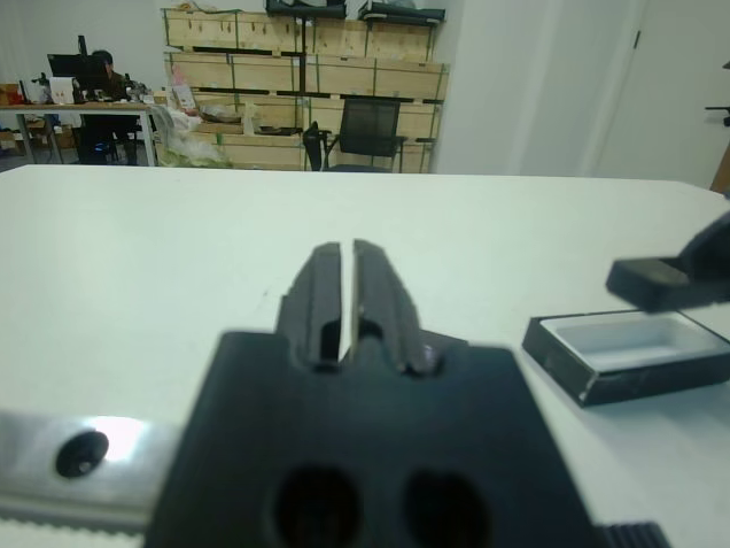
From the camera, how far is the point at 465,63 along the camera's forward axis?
2270 millimetres

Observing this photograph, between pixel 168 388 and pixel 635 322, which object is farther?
pixel 635 322

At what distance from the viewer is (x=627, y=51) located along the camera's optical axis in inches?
87.65

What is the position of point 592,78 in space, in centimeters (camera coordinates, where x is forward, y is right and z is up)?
(229.0, 148.7, 127.7)

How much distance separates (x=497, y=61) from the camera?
89.06 inches

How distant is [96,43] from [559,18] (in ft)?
11.955

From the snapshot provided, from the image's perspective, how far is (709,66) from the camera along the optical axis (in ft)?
5.729

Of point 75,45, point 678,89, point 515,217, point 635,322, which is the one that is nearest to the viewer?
point 635,322

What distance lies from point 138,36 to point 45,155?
1355mm

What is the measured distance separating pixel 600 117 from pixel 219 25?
2.614 m

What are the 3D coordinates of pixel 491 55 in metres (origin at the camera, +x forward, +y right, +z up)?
(2.249, 0.819, 1.413)

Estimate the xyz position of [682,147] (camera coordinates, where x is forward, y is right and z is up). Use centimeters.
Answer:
(193.0, 174.9, 69.7)

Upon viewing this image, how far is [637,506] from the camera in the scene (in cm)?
12.5

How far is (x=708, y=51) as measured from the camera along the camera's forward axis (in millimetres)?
1741

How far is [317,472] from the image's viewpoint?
0.132 feet

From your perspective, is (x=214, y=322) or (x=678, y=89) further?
(x=678, y=89)

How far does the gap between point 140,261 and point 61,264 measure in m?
0.060

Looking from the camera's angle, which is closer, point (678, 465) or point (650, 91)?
point (678, 465)

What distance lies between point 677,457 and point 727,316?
0.578 ft

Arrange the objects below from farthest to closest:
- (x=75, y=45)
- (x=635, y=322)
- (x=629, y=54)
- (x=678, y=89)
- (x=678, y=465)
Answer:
(x=75, y=45) → (x=629, y=54) → (x=678, y=89) → (x=635, y=322) → (x=678, y=465)

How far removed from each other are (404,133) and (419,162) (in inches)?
9.25

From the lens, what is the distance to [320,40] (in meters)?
2.284

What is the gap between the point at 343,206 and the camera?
448 millimetres
